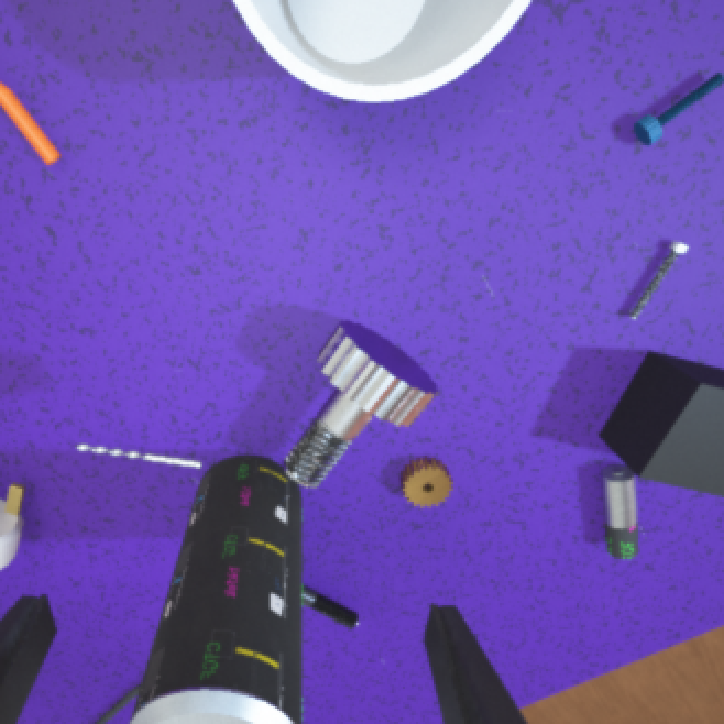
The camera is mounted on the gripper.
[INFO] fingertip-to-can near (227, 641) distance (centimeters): 4.6
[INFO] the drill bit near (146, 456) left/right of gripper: left
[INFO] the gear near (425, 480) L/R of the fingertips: right
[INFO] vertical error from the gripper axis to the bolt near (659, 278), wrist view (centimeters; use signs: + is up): 4.2
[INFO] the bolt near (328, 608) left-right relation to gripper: right
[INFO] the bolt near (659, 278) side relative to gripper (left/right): right
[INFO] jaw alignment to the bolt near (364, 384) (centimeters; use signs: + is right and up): [3.8, 1.4]
